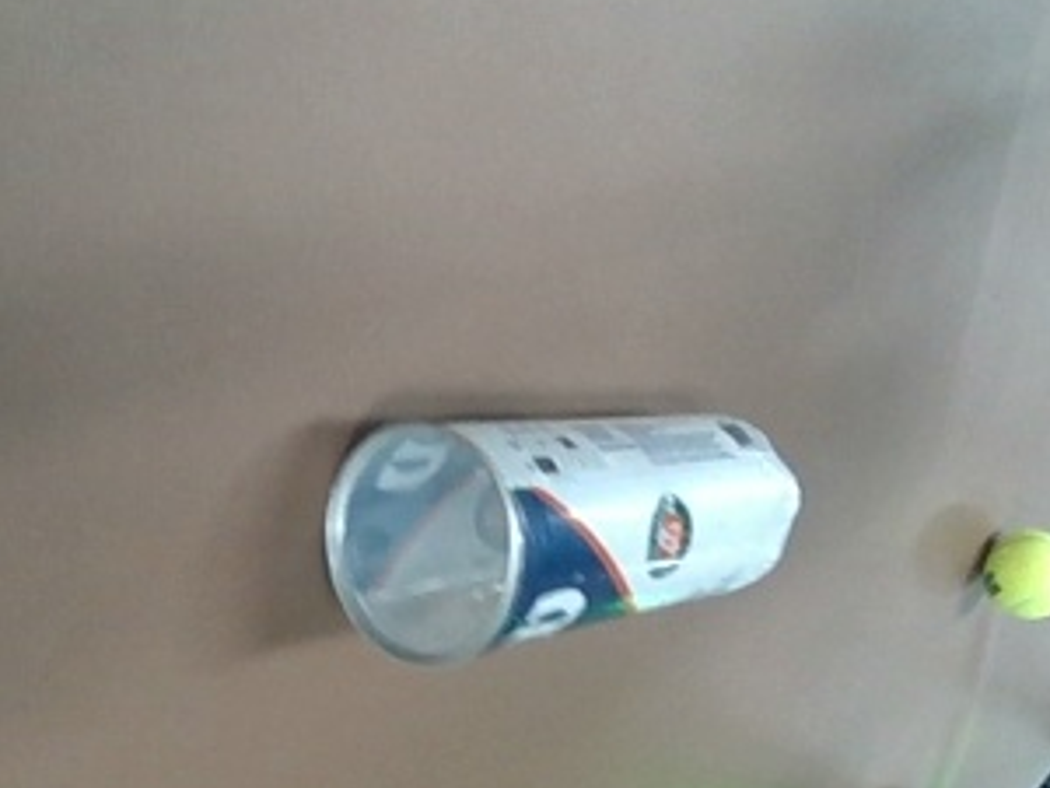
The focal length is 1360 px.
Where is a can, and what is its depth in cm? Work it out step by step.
Position in the image: (477, 534)
Opposite edges: (561, 422), (565, 629)
Span in pixels = √((565 − 561)² + (629 − 422)²) = 207 px
Real span ≈ 6.8 cm
Distance = focal length × real span / span in pixels = 1360 × 6.8 / 207 = 44.7 cm
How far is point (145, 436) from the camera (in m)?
0.369
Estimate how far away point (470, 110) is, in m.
0.425
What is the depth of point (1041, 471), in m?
1.097
